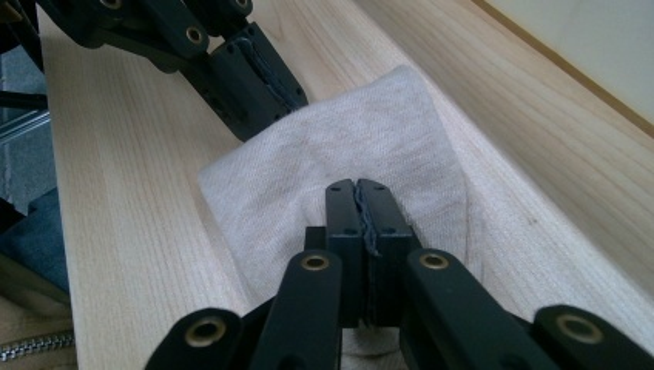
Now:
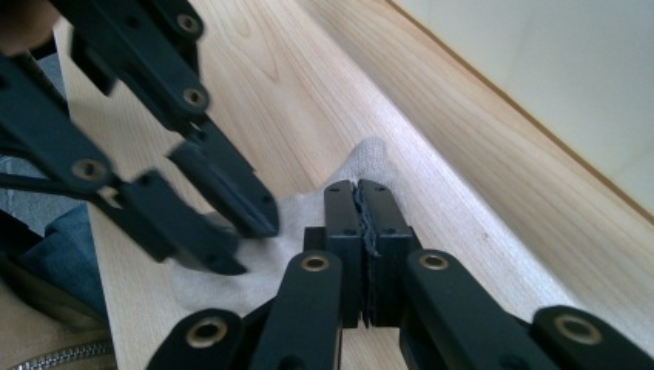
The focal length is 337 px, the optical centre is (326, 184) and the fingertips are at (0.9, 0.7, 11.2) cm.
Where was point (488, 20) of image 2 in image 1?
out of view
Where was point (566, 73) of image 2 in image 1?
out of view
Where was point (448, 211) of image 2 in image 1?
[485, 192]
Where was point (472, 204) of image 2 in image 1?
[516, 183]
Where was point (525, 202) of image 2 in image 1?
[581, 182]
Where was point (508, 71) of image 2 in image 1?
[560, 29]
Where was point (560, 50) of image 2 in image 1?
out of view
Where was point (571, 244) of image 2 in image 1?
[643, 232]
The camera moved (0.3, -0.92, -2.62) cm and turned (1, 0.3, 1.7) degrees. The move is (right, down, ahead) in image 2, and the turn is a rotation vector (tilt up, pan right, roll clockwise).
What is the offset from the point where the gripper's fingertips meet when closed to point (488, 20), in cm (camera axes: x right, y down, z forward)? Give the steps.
Same point in image 1: out of view, so can't triangulate
Depth ≈ 14.2 cm
Right of the camera = (x - centre x) × depth / focal length = (488 - 326) × 14.2 / 337 = 6.8 cm
Down from the camera = (y - centre y) × depth / focal length = (20 - 184) × 14.2 / 337 = -6.9 cm
From the fingertips = (right, down, depth) - fingertips = (6.8, -6.9, 14.2) - (0.9, 0.7, 11.2) = (5.9, -7.6, 3.0) cm
Between the fingers? no
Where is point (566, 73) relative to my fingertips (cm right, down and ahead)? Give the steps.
Same point in image 1: out of view, so can't triangulate
Depth ≈ 12.2 cm
Right of the camera = (x - centre x) × depth / focal length = (566 - 326) × 12.2 / 337 = 8.7 cm
Down from the camera = (y - centre y) × depth / focal length = (73 - 184) × 12.2 / 337 = -4.0 cm
From the fingertips = (right, down, depth) - fingertips = (8.7, -4.0, 12.2) - (0.9, 0.7, 11.2) = (7.8, -4.7, 1.0) cm
Between the fingers? no
